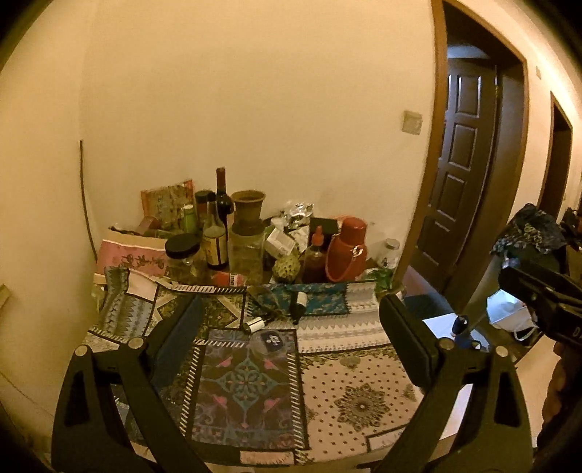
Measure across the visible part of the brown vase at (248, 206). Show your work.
Actual span ≈ 11.4 cm
Edges: (248, 190), (248, 235)
Span in the image = 235 - 190 = 45 px
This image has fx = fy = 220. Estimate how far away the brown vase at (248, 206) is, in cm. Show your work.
Distance from the camera = focal length · actual span / span in the image = 220 · 11.4 / 45 = 55.7 cm
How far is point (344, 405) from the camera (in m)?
0.305
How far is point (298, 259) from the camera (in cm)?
66.2
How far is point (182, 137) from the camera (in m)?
0.642
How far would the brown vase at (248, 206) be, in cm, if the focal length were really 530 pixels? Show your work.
Distance from the camera = focal length · actual span / span in the image = 530 · 11.4 / 45 = 134.3 cm
